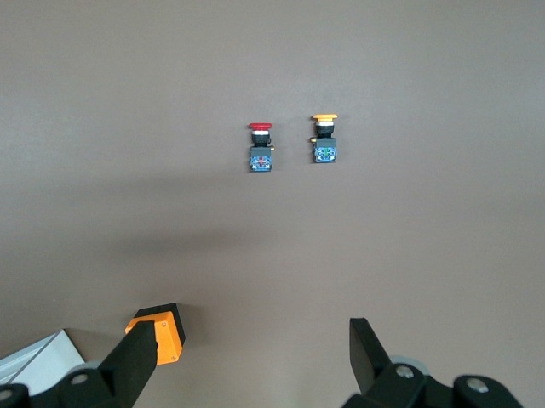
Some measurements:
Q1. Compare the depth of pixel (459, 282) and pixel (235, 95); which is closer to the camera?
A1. pixel (235, 95)

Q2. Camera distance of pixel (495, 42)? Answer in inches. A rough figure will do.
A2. 21 inches

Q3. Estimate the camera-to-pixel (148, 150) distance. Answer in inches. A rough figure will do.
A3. 22 inches

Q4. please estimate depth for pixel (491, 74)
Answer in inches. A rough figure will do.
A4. 22 inches

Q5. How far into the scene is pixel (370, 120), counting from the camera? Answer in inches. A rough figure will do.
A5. 22 inches

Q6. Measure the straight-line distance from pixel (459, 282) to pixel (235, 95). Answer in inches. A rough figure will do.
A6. 21 inches

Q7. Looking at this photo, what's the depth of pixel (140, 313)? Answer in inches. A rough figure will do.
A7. 23 inches

